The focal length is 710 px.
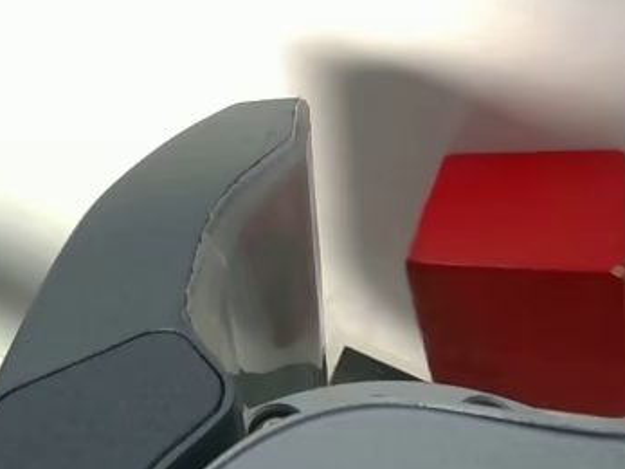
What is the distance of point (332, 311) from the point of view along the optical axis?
0.716 ft

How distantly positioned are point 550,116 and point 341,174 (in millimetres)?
55

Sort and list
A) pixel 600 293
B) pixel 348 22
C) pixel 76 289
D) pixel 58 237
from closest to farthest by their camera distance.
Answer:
pixel 76 289, pixel 600 293, pixel 348 22, pixel 58 237

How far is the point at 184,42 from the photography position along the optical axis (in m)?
0.17

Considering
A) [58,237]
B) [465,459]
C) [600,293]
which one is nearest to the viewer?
[465,459]

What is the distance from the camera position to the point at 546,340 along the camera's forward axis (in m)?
0.14

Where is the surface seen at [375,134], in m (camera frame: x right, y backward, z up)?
(0.015, -0.170, 0.024)

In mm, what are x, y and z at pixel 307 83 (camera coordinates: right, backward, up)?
(-1, -168, 36)

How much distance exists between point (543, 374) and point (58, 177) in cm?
15.7

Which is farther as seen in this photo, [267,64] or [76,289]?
[267,64]

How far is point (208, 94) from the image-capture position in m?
0.18

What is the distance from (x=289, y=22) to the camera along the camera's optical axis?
0.16 m

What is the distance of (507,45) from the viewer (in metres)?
0.14

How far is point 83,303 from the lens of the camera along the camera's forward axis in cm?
8.0

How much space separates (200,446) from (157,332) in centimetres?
1.4

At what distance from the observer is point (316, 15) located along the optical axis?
6.10 inches

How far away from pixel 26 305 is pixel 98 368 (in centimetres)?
22.8

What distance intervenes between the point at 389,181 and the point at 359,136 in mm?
15

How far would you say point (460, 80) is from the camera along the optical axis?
15.3 centimetres

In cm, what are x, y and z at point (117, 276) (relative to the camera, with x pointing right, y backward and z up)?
(-2.3, -8.3, -0.5)

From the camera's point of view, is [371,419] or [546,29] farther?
[546,29]

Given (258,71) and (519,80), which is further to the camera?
(258,71)

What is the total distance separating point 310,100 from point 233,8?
0.03 metres
